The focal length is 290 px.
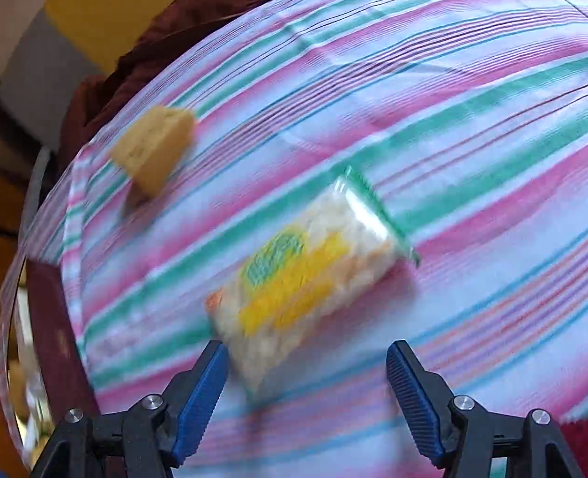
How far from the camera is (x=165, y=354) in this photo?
0.538ft

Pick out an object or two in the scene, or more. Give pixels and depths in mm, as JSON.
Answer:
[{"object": "yellow sponge block", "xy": [155, 145], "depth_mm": 191}, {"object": "cloth", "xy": [455, 174], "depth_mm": 129}]

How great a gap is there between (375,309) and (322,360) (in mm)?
35

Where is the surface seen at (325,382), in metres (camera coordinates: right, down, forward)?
(0.014, 0.066, 0.121)

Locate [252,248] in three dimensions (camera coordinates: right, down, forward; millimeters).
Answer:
(-24, 5, 163)

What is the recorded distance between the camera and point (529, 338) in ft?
0.293

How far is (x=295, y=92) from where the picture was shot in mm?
191

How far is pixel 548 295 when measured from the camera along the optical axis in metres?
0.091

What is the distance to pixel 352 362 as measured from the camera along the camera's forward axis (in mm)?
120

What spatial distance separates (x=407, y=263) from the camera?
0.125 meters

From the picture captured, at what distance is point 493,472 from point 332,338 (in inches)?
4.21

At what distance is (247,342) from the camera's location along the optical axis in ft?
0.398

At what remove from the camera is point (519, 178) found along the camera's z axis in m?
0.112

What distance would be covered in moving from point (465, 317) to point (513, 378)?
38mm

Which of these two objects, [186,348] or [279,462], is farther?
[186,348]

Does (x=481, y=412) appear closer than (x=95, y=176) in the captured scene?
Yes

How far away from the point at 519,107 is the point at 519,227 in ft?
0.272

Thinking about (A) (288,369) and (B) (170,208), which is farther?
(B) (170,208)
